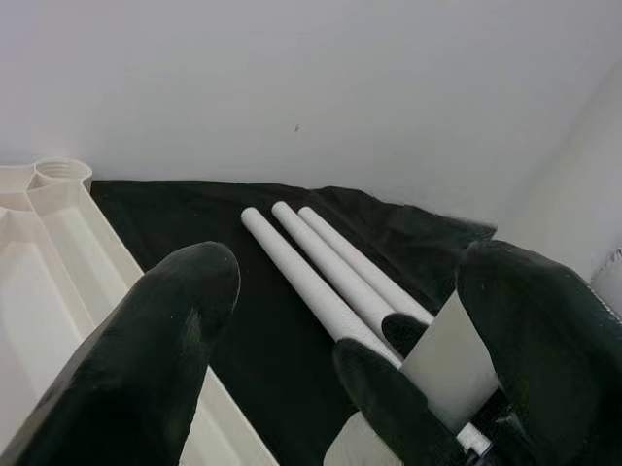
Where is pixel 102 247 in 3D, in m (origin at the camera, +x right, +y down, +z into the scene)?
(-0.183, 0.015, 0.340)

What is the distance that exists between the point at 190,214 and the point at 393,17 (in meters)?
0.37

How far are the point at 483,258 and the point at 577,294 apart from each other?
0.02 meters

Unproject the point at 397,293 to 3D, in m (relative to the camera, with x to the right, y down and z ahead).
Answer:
(0.090, 0.071, 0.437)

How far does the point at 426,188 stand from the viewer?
0.80 metres

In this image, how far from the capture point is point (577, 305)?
0.07 m

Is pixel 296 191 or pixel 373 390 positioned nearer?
pixel 373 390

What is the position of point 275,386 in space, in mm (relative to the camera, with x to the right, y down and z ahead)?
(-30, 119, 299)

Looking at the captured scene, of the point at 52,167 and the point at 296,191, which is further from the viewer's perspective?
the point at 296,191

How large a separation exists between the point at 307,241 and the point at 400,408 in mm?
330

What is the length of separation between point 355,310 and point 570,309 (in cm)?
34.9

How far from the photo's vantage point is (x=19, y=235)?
308mm

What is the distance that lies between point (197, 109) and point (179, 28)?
8.3cm

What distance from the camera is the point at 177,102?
428 mm

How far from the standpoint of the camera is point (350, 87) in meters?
0.55

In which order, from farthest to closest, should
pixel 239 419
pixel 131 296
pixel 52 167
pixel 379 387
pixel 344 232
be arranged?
1. pixel 344 232
2. pixel 52 167
3. pixel 239 419
4. pixel 379 387
5. pixel 131 296

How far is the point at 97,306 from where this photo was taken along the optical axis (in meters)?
0.28

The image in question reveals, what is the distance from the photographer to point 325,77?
1.700 ft

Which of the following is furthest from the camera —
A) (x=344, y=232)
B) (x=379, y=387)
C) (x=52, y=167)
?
(x=344, y=232)

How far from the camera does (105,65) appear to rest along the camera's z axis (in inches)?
14.83

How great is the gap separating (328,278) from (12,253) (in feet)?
0.94

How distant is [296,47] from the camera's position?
1.550 ft

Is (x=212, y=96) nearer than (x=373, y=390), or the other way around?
(x=373, y=390)
